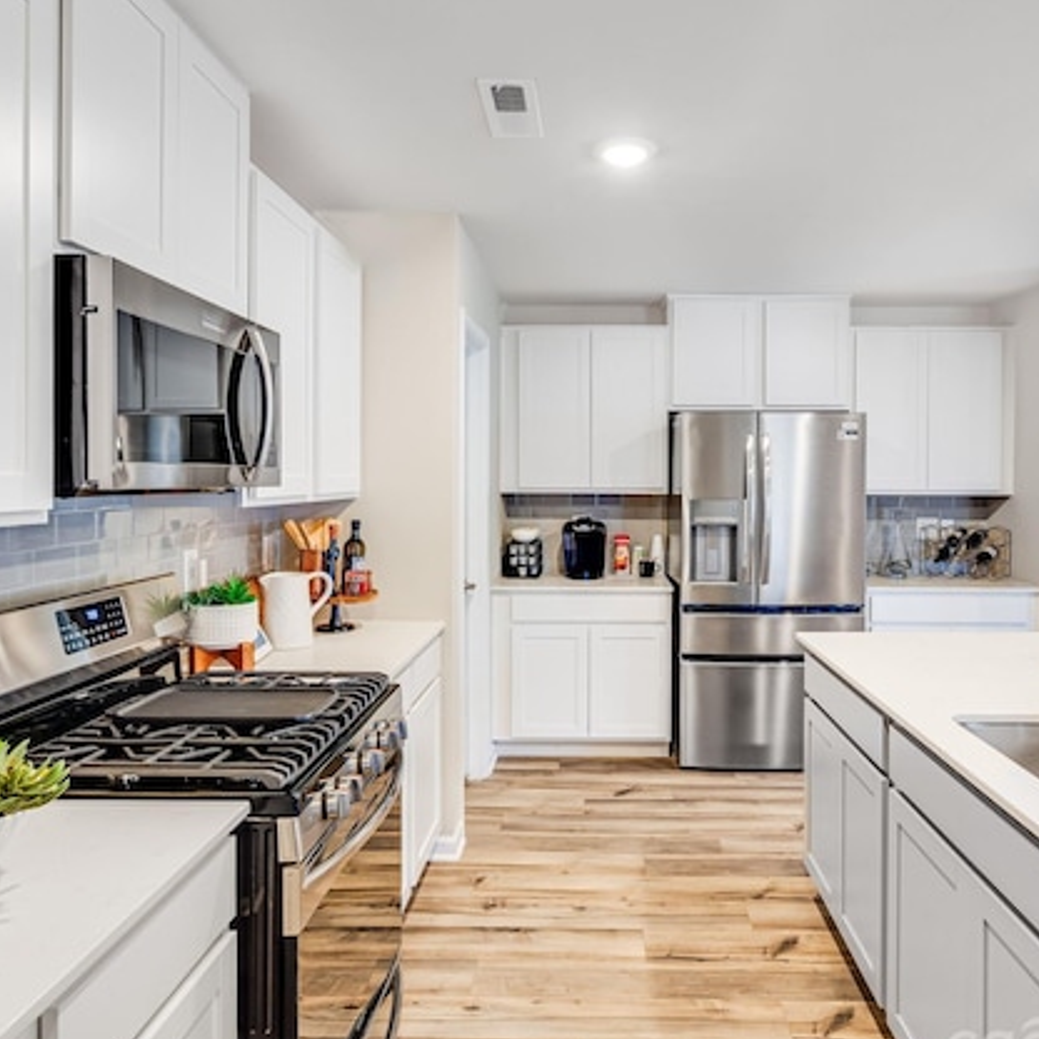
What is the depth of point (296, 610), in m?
2.586
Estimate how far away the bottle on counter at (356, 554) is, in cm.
302.9
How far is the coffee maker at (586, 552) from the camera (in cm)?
440.2
